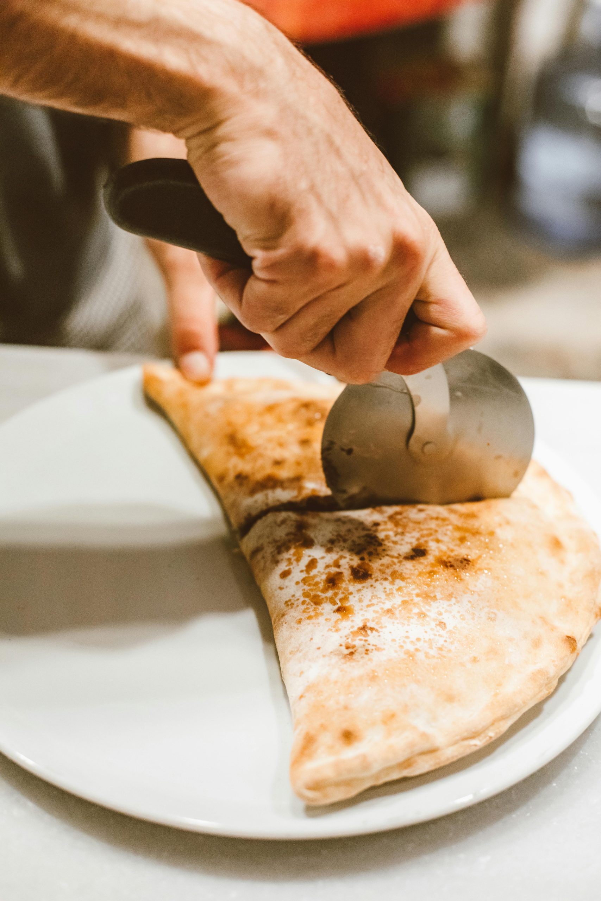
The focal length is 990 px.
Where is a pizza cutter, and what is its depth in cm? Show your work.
Location: (382, 414)
Edge pixels: (115, 173), (508, 494)
Size in pixels = sqrt((508 - 115)^2 + (494 - 173)^2) = 507 px
True size ≈ 21.0 cm
Depth = focal length * true size / size in pixels = 990 * 21.0 / 507 = 41.0 cm
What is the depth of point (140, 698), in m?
0.360
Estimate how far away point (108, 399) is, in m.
0.529
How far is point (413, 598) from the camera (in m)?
0.375
